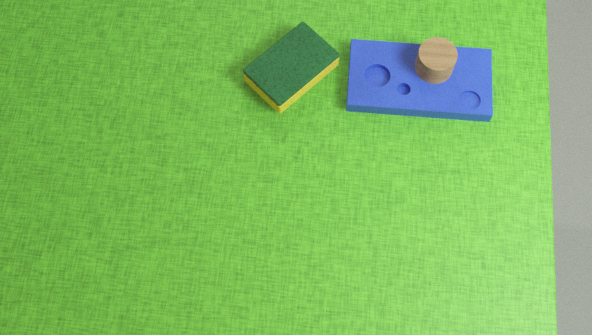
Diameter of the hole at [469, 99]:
0.02 m
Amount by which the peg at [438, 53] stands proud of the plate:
0.03 m
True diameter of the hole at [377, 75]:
0.03 m
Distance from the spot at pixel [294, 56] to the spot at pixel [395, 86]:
0.11 m
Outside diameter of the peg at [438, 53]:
0.04 m
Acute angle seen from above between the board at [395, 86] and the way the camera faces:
85 deg
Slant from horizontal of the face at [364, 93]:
0 deg
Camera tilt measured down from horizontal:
67 deg
